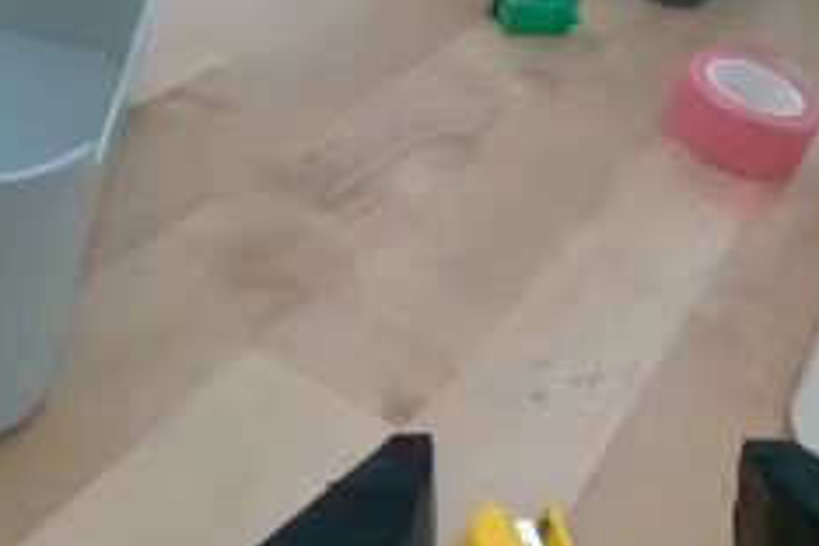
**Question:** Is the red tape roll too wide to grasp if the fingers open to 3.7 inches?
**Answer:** nope

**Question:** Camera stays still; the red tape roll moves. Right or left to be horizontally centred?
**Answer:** left

